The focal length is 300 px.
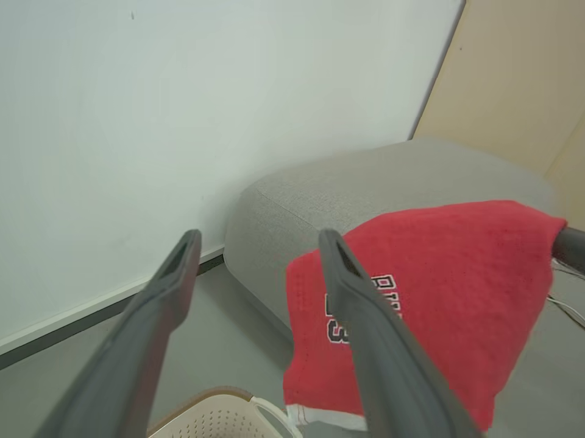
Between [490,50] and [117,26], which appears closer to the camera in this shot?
[117,26]

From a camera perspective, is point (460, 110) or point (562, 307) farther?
point (460, 110)

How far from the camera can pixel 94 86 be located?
42.4 cm

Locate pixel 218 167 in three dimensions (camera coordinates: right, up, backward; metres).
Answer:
(-0.179, 0.125, -0.706)

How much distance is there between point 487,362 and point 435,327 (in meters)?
0.034

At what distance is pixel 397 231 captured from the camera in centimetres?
23.9

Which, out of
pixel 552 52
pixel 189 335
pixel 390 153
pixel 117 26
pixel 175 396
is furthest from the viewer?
pixel 552 52

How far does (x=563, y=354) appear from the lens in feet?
2.796

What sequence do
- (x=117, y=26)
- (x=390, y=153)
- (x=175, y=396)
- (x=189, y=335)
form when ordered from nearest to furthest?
1. (x=117, y=26)
2. (x=175, y=396)
3. (x=189, y=335)
4. (x=390, y=153)

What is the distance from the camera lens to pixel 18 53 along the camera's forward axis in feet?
1.098

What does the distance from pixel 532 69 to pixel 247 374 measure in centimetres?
154.7

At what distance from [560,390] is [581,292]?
1.854ft

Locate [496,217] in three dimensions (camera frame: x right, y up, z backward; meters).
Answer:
(0.138, 0.001, -0.216)

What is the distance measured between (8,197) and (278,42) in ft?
2.015

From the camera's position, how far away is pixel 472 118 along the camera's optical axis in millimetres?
1435

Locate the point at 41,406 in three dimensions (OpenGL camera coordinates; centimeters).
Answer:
(-43.7, -33.1, -43.7)

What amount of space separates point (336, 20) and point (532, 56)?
96.3cm

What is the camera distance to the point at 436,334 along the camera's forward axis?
203mm

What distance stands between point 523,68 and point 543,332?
1031 millimetres

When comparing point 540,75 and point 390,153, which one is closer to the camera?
point 390,153

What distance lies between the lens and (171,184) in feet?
2.031

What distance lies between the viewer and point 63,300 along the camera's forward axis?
52.5cm

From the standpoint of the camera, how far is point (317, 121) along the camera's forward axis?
3.078ft
